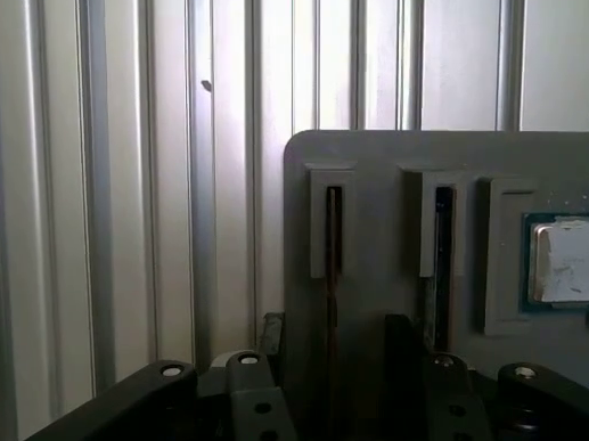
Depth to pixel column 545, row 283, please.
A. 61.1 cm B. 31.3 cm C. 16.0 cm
C. 16.0 cm
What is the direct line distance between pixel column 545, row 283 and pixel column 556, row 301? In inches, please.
0.3 in
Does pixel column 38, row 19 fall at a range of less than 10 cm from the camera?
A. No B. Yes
A. No
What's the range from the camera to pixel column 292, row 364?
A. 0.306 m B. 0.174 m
B. 0.174 m
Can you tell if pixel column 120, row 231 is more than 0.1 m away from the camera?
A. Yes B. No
A. Yes
